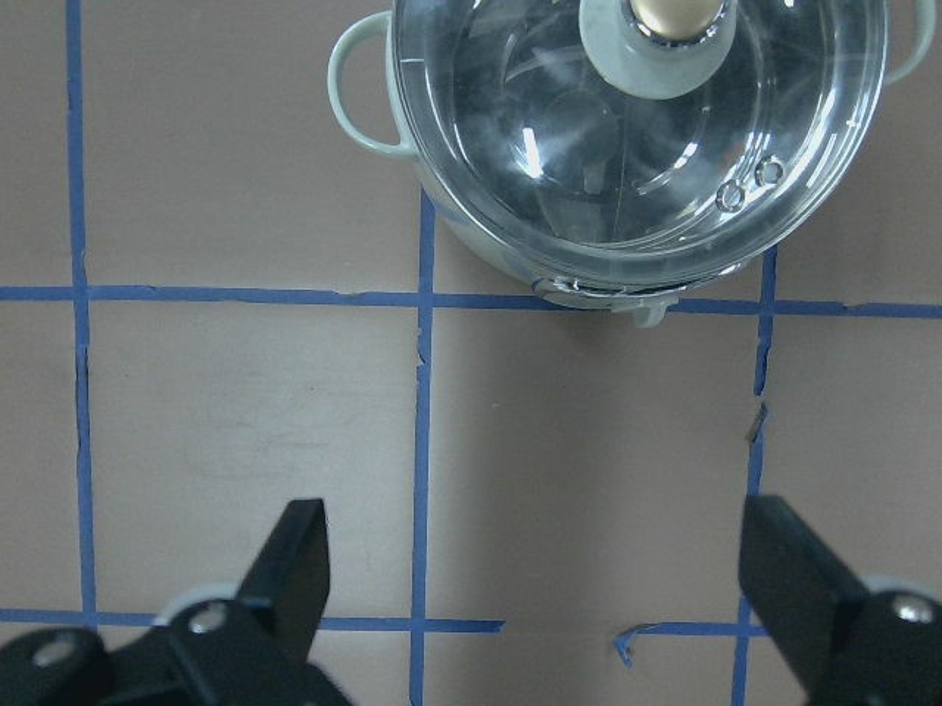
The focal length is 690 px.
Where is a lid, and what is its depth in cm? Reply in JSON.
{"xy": [615, 187], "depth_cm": 39.3}
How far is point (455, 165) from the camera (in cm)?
33.5
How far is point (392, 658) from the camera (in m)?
0.506
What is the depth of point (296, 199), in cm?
47.5
